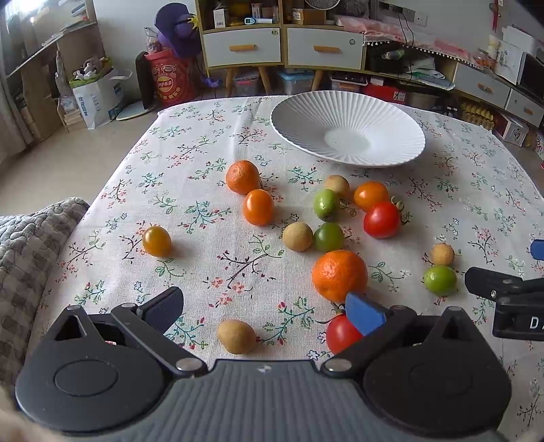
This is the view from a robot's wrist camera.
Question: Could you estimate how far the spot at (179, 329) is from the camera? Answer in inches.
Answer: ~7.3 in.

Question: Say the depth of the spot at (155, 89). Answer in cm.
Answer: ~116.5 cm.

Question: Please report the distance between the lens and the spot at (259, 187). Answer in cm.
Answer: ~27.6 cm.

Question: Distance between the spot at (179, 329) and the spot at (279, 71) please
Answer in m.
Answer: ~1.285 m.

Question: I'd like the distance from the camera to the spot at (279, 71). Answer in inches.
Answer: ~43.2 in.

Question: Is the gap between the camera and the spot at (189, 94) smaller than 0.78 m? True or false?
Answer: False.

